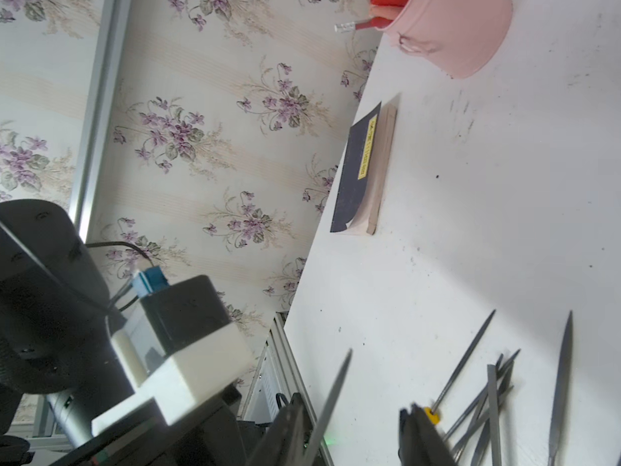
camera depth of the point at (371,124):
0.510 m.
dist the point at (285,92) to the point at (450,435):
0.561 m.
the point at (355,461) depth value:
0.415 m.
camera range to the point at (182,388):
0.138 m.
the point at (214,378) observed depth:
0.142 m.
